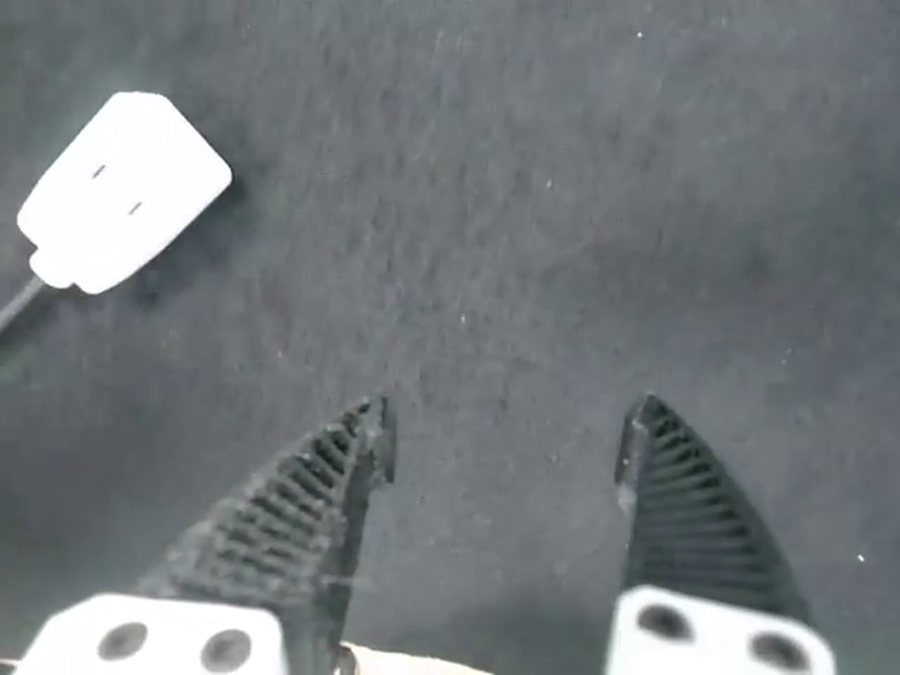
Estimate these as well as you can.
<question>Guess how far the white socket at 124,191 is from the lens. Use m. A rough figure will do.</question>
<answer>~0.16 metres.</answer>
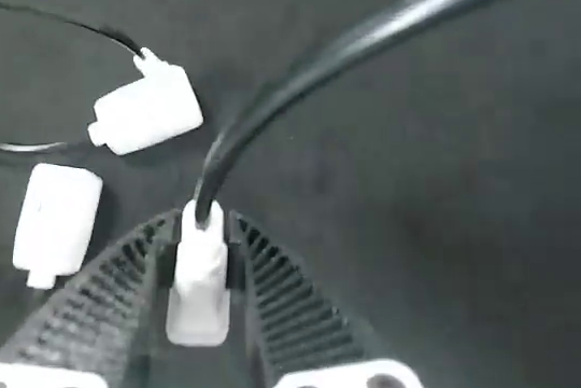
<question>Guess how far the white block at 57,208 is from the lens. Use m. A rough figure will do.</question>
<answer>~0.23 metres.</answer>
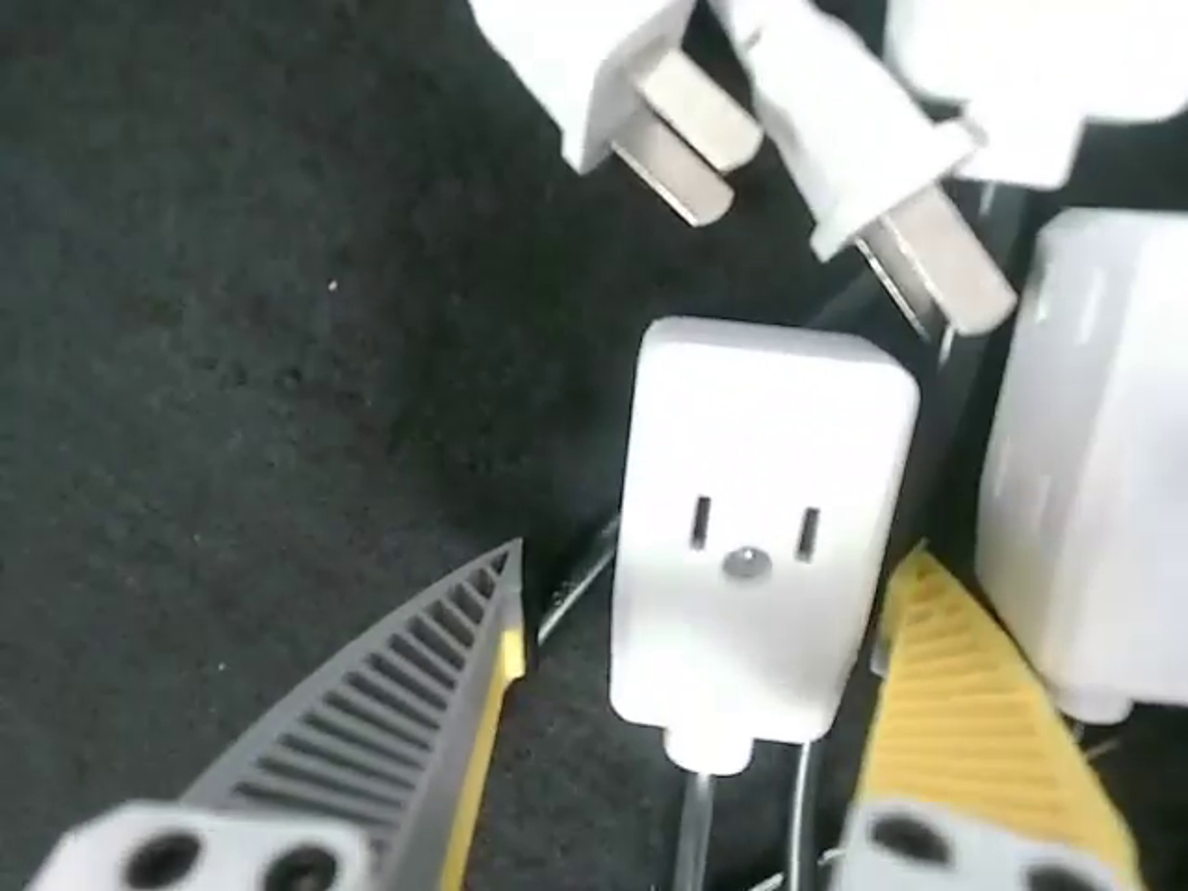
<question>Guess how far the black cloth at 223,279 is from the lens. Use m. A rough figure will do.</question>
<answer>~0.15 metres.</answer>
